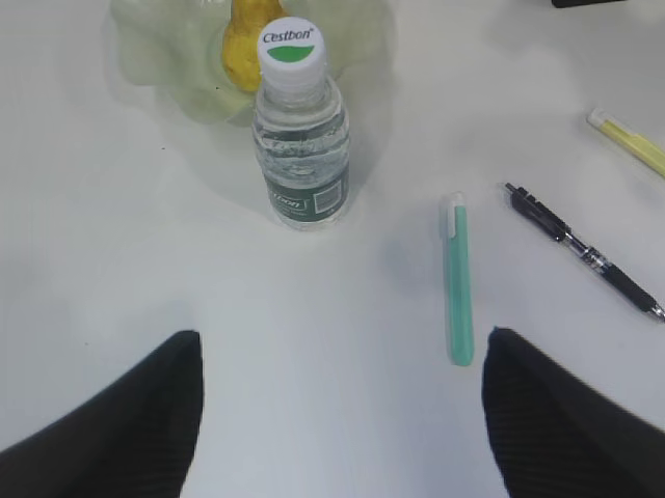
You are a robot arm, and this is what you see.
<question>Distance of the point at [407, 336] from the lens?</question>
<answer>14.2 in</answer>
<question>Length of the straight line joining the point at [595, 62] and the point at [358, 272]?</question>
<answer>11.0 in</answer>
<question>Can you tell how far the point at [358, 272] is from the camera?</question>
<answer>14.9 in</answer>
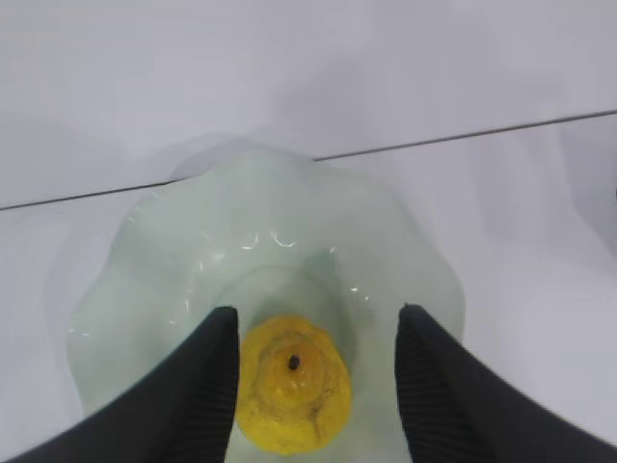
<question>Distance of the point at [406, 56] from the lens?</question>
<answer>14.4 in</answer>
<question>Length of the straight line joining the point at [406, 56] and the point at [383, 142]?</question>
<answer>2.8 in</answer>
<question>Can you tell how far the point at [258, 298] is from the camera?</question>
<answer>12.4 in</answer>
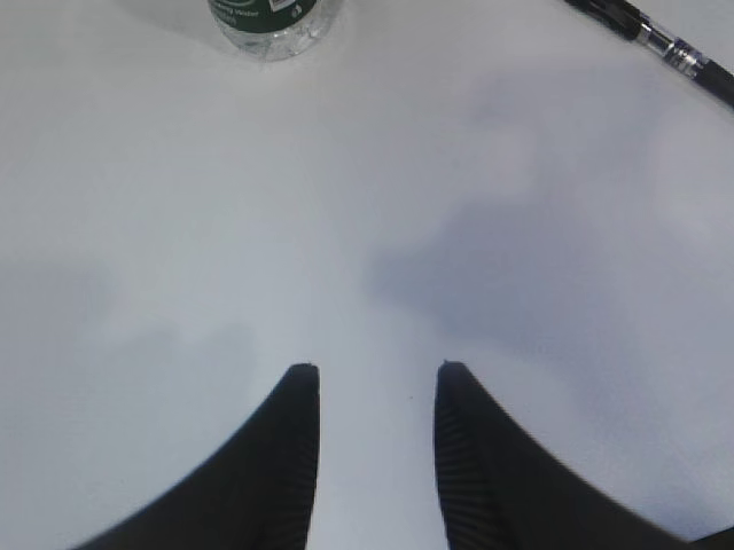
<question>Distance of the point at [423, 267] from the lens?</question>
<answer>10.6 in</answer>
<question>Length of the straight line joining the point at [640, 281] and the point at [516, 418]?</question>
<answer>3.4 in</answer>
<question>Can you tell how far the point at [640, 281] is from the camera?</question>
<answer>10.3 in</answer>
